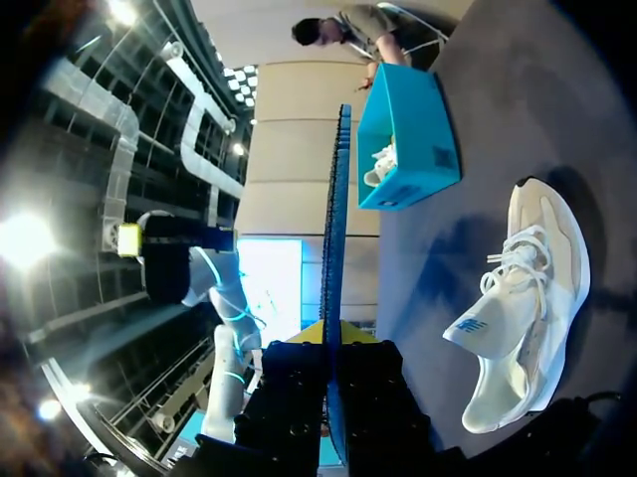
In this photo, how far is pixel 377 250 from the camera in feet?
6.67

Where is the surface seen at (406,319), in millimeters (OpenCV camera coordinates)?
(230, 236, 598)

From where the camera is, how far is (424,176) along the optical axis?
0.35 meters

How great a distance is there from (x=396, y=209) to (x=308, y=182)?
5.542 ft

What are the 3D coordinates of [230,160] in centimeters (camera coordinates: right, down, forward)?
(-335.1, -274.6, 587.5)

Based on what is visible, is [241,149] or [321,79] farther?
[241,149]

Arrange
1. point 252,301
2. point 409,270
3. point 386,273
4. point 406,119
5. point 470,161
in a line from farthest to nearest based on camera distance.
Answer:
point 252,301
point 386,273
point 409,270
point 406,119
point 470,161

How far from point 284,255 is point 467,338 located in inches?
71.12

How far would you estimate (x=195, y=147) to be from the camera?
4315 millimetres

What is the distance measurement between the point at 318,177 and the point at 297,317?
1.45m

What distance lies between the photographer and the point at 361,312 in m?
2.14

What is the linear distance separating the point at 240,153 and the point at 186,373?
7.06 m

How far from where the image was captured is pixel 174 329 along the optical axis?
4046 millimetres

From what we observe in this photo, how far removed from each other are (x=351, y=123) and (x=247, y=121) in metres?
5.12

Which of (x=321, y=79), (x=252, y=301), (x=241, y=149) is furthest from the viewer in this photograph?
(x=241, y=149)

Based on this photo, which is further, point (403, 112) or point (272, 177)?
point (272, 177)

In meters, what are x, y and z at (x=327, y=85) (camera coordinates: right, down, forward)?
(-0.060, -1.900, 1.986)

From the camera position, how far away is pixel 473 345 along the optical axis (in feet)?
0.36

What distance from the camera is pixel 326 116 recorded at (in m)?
2.14

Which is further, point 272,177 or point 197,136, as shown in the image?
point 197,136

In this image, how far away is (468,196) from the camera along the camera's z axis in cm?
32.5

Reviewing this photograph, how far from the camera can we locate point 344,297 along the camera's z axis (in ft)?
6.88

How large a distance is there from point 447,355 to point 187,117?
616.1 centimetres
